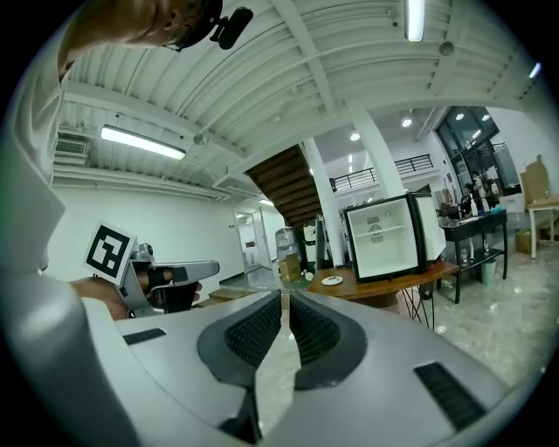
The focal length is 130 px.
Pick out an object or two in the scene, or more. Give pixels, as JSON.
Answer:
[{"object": "open fridge", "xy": [389, 237]}]

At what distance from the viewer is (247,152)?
10.170 ft

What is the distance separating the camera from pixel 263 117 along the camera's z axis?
2189mm

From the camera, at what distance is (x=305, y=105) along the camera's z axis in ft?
6.62

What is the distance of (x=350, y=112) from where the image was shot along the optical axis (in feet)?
6.43

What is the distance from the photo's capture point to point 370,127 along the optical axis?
1.84 meters
